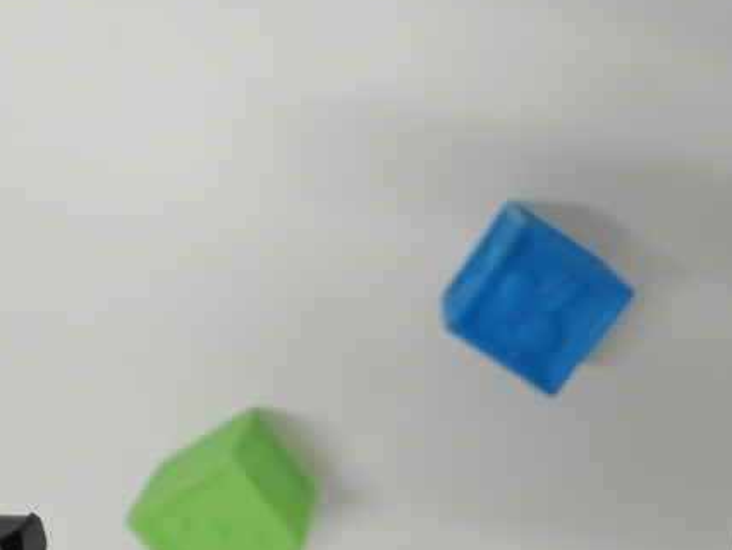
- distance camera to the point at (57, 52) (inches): 14.9
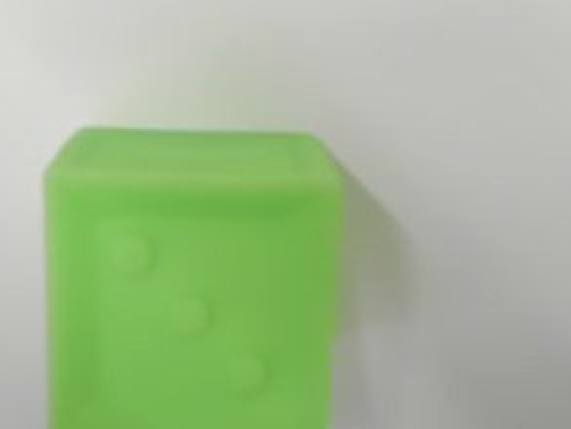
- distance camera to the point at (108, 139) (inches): 8.1
